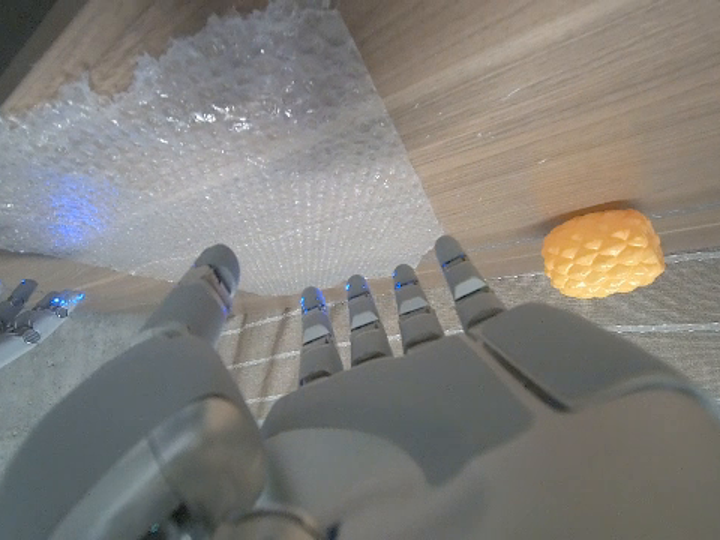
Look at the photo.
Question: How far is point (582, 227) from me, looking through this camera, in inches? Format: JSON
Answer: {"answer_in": 14.5}

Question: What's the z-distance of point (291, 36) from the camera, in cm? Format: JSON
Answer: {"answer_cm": 14.1}

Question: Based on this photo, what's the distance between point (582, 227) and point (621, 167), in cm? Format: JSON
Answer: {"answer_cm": 9.1}

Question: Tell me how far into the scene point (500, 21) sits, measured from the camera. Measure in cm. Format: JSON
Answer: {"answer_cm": 14.7}

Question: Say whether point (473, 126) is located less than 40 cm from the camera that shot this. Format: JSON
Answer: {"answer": true}

